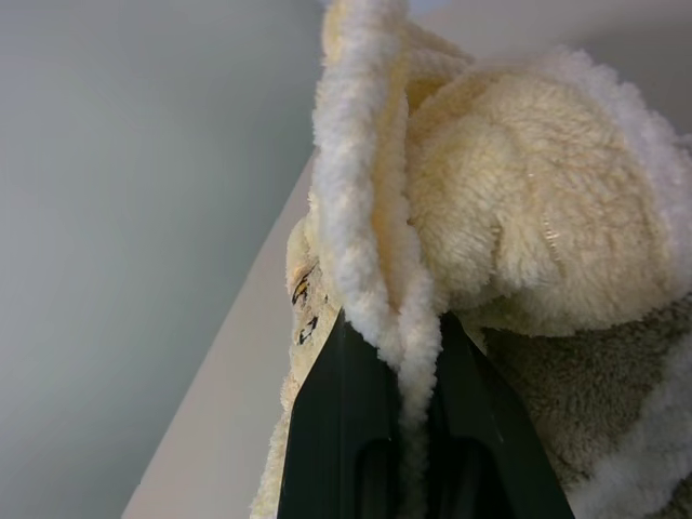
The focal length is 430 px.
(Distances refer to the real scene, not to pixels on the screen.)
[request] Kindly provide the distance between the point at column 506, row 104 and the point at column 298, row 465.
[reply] Somewhere around 7.2 cm.
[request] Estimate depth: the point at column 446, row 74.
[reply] It's 9.8 cm away.
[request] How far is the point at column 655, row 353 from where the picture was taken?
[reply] The point at column 655, row 353 sits about 8.2 cm away.
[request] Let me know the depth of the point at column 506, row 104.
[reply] Estimated at 8.0 cm.
